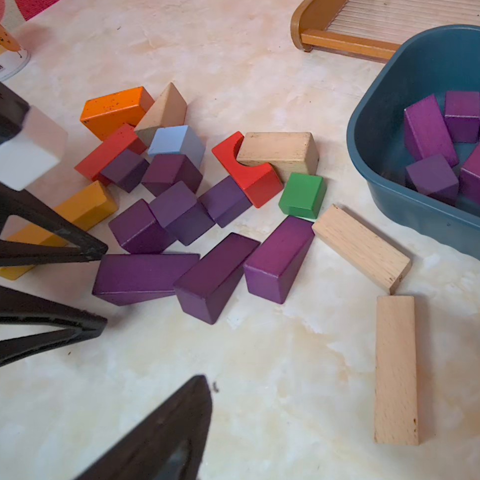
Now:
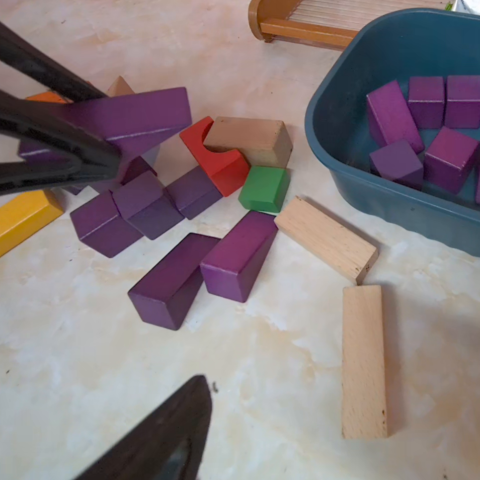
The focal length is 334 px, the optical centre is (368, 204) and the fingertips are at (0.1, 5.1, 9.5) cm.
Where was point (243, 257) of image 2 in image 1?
[283, 261]
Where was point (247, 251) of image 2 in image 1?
[286, 255]
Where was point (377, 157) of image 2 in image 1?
[413, 170]
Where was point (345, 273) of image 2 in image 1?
[379, 282]
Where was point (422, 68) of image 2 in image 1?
[459, 83]
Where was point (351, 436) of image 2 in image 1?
[383, 441]
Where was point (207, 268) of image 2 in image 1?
[249, 269]
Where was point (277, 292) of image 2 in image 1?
[313, 296]
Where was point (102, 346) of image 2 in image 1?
[151, 335]
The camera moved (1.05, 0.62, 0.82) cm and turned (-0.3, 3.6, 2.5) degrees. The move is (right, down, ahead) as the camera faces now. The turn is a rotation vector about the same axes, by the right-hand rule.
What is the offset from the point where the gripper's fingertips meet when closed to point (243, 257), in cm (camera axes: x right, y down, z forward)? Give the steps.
Match in image 1: (283, 261)
Lens distortion: small
With the camera's turn undone = (283, 261) rotated by (0.3, -3.6, -2.5) degrees = (263, 264)
Disparity in x = 263 - 243 = 20 px
Pixels from centre = 263 - 368 = -105 px
Depth = (focal length × move right - pixels from centre × move ahead) / disparity = (334 × 1.05 - (-105) × 0.82) / 20 = (350.7 - (-86.1)) / 20 = 436.8 / 20 = 21.8 cm
Right of the camera ≈ -8.2 cm
Down from the camera ≈ 3.3 cm
From the fingertips = (right, down, depth) - fingertips = (-8.2, 3.3, 21.8) - (0.1, 5.1, 9.5) = (-8.3, -1.8, 12.3) cm
Between the fingers? no
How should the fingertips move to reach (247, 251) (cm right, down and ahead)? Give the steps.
Match in image 1: (286, 255)
Lens distortion: small
With the camera's turn undone = (286, 255) rotated by (0.3, -3.6, -2.5) degrees = (266, 258)
Disparity in x = 266 - 247 = 19 px
Pixels from centre = 266 - 368 = -102 px
Depth = (focal length × move right - pixels from centre × move ahead) / disparity = (334 × 1.05 - (-102) × 0.82) / 19 = (350.7 - (-83.64)) / 19 = 434.34 / 19 = 22.9 cm
Right of the camera ≈ -8.4 cm
Down from the camera ≈ 3.0 cm
From the fingertips = (right, down, depth) - fingertips = (-8.4, 3.0, 22.9) - (0.1, 5.1, 9.5) = (-8.5, -2.1, 13.4) cm
Between the fingers? no
